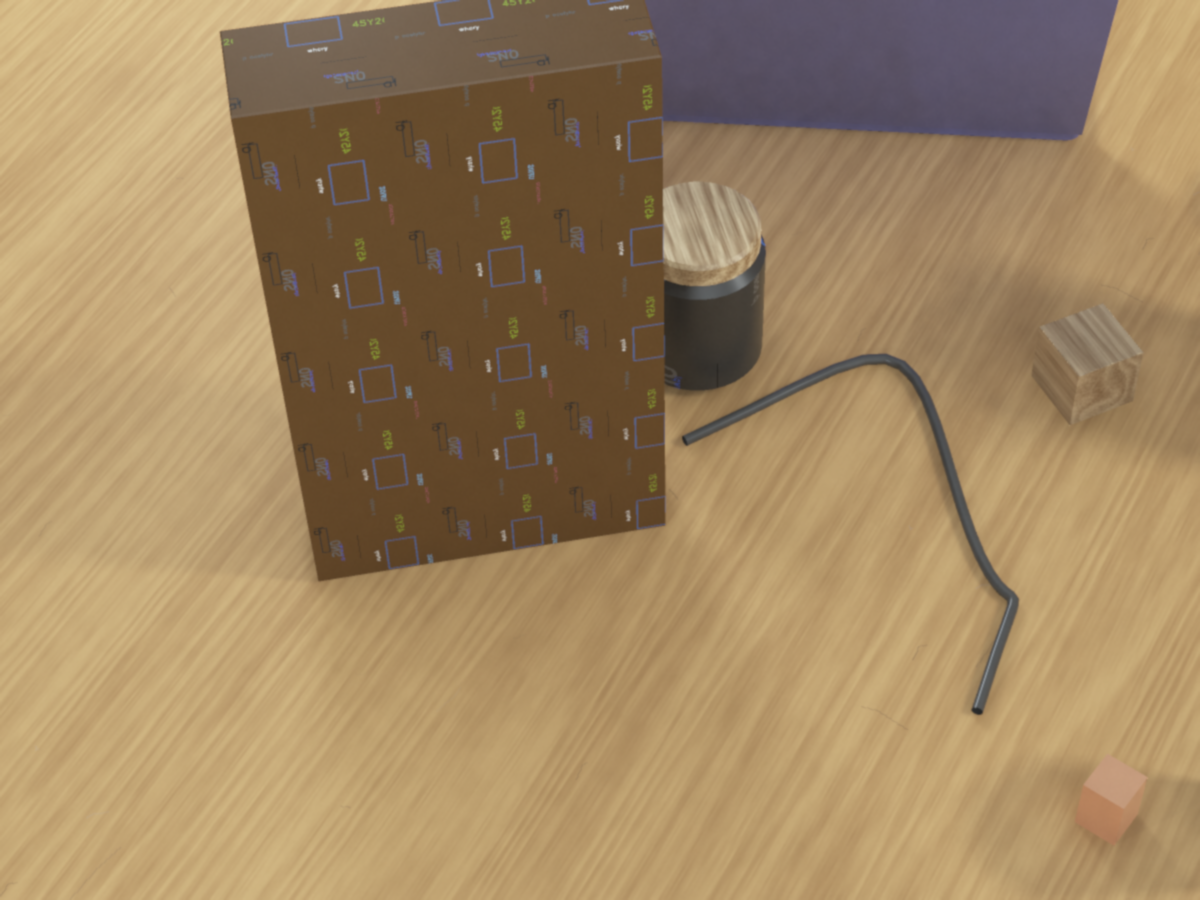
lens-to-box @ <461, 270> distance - 107 cm
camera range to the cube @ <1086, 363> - 125 cm
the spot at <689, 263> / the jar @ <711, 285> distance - 2 cm
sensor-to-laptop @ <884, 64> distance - 135 cm
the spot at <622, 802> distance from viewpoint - 113 cm
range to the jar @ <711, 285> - 124 cm
